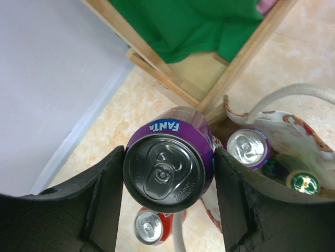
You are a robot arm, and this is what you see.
Relative to the point at (79, 182), the point at (295, 26) is further back by 32 centimetres.
Relative to the purple Fanta can at (167, 170), the green can at (303, 181) is further back by 7 centimetres.
Relative to the point at (227, 106), the point at (290, 80) is further back by 11 centimetres.
Relative to the point at (104, 183), the point at (306, 28) is further back by 30 centimetres.
The actual distance between the purple Fanta can at (167, 170) and the point at (306, 28) is close to 43 centimetres.
The green can at (303, 181) and the point at (79, 182) sit about 21 centimetres from each other.
The depth of the point at (205, 201) is 29 centimetres.
